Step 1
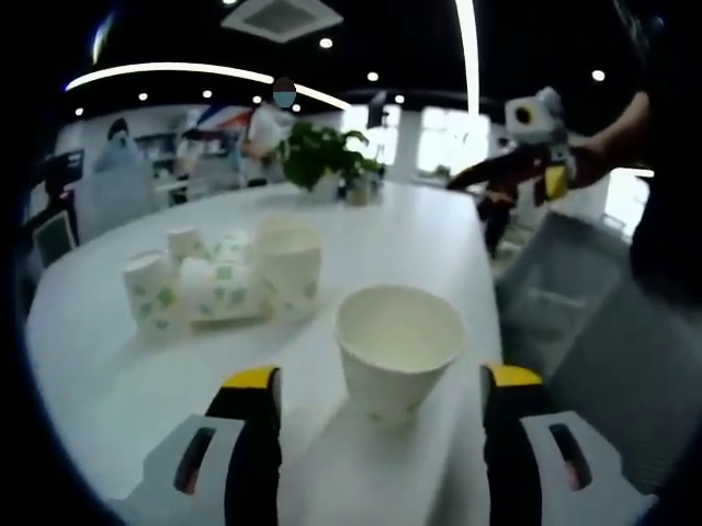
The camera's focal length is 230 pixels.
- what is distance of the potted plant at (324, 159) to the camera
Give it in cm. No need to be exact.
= 69
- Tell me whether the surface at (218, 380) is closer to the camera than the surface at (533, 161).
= Yes.
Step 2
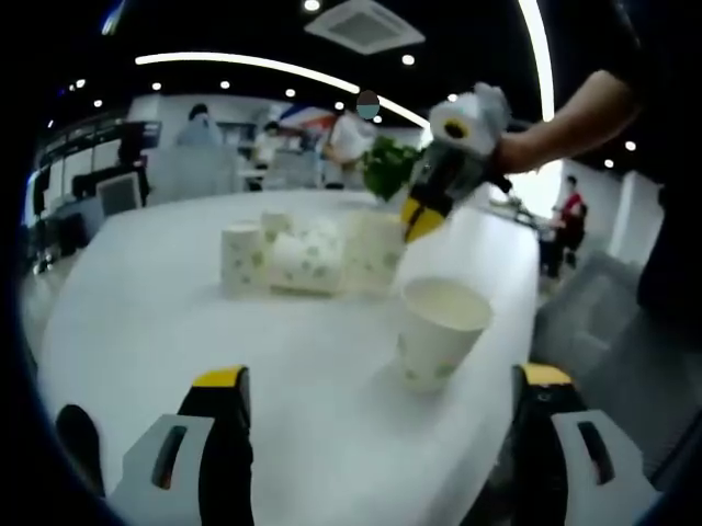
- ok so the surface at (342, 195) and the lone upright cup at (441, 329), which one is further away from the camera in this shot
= surface at (342, 195)
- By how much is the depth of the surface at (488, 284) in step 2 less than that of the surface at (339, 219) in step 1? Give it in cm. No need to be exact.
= 20
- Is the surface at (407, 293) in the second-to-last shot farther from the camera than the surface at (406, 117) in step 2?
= No.
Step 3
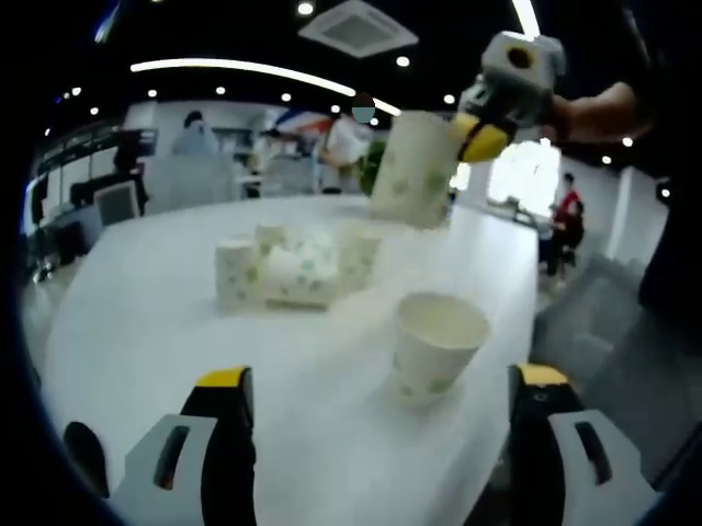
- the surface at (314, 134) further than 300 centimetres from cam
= Yes.
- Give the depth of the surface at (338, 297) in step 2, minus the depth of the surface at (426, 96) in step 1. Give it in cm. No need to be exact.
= -364
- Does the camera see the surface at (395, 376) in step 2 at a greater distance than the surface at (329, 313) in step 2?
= No.
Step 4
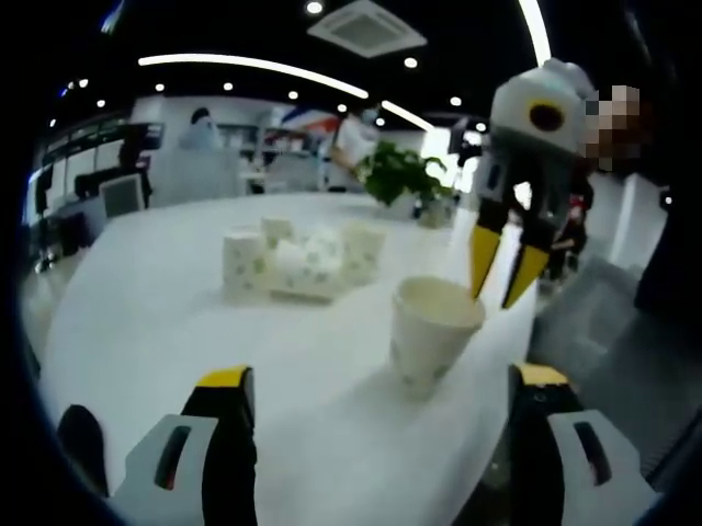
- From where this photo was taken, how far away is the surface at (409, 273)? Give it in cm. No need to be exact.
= 43
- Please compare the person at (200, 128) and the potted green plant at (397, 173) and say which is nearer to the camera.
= potted green plant
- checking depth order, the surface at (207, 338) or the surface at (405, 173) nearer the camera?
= surface at (207, 338)
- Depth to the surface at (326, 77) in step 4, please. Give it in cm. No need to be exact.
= 292
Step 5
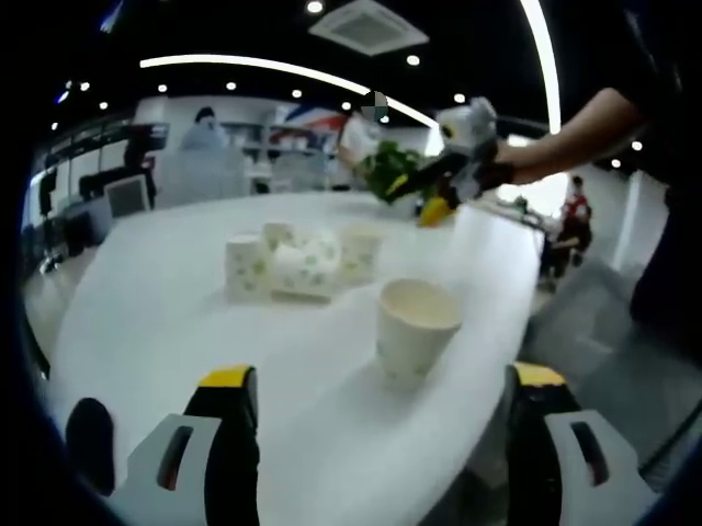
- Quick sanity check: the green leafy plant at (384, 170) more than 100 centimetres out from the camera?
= No.
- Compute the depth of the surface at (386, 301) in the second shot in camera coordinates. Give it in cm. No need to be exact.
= 30
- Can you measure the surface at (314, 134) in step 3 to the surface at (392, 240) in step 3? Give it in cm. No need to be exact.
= 551
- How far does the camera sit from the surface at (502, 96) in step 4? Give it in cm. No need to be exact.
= 11
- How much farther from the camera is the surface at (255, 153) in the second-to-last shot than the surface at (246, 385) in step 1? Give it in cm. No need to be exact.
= 395
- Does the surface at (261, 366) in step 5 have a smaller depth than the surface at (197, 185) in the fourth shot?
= Yes.
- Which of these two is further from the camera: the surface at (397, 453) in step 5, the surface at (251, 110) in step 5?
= surface at (251, 110) in step 5
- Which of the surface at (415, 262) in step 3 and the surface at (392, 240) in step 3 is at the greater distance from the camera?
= surface at (392, 240) in step 3
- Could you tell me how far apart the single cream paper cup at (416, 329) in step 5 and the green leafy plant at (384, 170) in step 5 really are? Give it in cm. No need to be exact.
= 74
